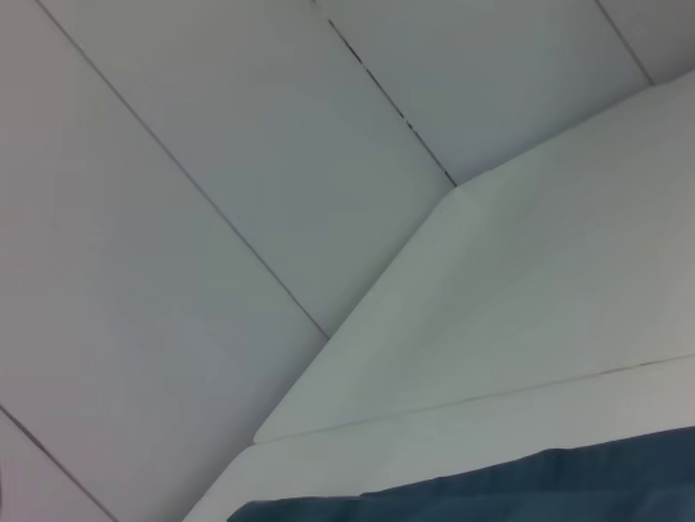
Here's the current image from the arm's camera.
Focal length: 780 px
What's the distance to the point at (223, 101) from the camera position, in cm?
116.6 centimetres
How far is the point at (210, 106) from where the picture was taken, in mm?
1153 millimetres
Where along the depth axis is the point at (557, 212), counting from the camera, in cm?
91.6 centimetres
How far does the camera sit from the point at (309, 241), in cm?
119.9 centimetres
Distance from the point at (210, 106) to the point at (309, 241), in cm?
24.9 centimetres
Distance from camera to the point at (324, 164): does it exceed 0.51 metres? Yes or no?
yes
